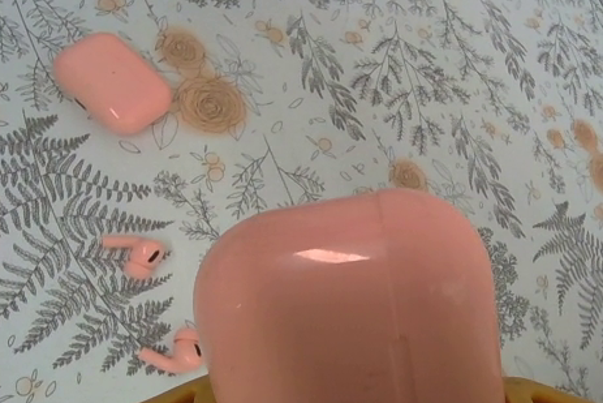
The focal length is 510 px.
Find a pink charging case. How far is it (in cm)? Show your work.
Location: (98, 69)
Opposite edges: (69, 46), (154, 120)
Size in the image = sqrt((154 - 69)^2 + (120 - 46)^2) = 113 px
Real size: about 6.0 cm
Depth = focal length * real size / size in the image = 510 * 6.0 / 113 = 27.1 cm
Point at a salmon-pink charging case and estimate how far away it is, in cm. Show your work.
Location: (347, 311)
Opposite edges: (212, 386), (499, 352)
Size in the image = sqrt((499 - 212)^2 + (386 - 352)^2) = 289 px
Real size: about 4.2 cm
Depth = focal length * real size / size in the image = 510 * 4.2 / 289 = 7.4 cm
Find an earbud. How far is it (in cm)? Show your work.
Location: (147, 252)
Opposite edges: (127, 274), (135, 236)
Size in the image = sqrt((135 - 127)^2 + (274 - 236)^2) = 39 px
Real size: about 2.1 cm
Depth = focal length * real size / size in the image = 510 * 2.1 / 39 = 27.5 cm
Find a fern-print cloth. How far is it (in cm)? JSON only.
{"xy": [462, 69], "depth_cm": 43.1}
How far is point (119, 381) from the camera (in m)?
0.252
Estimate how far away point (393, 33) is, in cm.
41.3
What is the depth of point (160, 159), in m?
0.300
